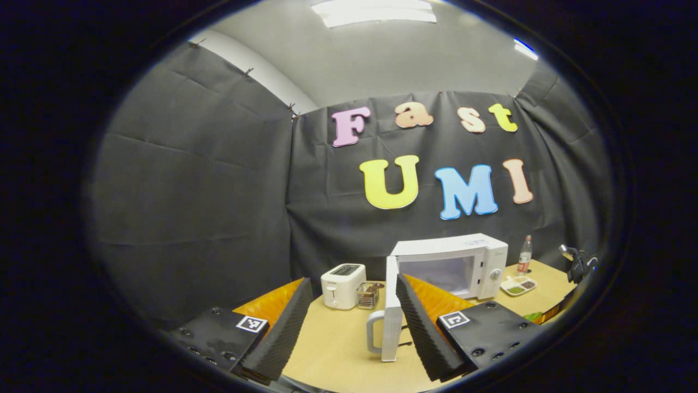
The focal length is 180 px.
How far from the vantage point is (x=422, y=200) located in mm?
897

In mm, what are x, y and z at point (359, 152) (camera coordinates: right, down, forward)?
(64, -343, 1093)

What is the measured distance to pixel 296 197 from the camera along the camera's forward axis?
3.621ft

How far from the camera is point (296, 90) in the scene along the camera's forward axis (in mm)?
2183

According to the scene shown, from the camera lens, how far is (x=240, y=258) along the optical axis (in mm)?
682

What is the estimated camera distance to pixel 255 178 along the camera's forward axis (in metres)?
0.875

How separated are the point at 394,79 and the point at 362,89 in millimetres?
549

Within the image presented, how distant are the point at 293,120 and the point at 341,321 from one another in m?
1.571

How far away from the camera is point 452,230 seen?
81.7 cm

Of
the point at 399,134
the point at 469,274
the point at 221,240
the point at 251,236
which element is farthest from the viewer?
the point at 399,134

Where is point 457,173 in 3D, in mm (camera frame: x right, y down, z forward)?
(623, -166, 860)

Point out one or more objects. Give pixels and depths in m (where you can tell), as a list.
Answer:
- handle (373, 333)
- white toaster (342, 278): 0.600 m
- microwave (452, 267)
- small wire basket (368, 295)

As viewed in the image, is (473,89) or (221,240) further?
(473,89)

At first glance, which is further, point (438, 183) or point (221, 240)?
point (438, 183)

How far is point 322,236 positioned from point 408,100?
1.292m

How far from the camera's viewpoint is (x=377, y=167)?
1.022 meters

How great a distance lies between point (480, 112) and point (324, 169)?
1284 mm

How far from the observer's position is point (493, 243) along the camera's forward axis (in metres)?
0.459
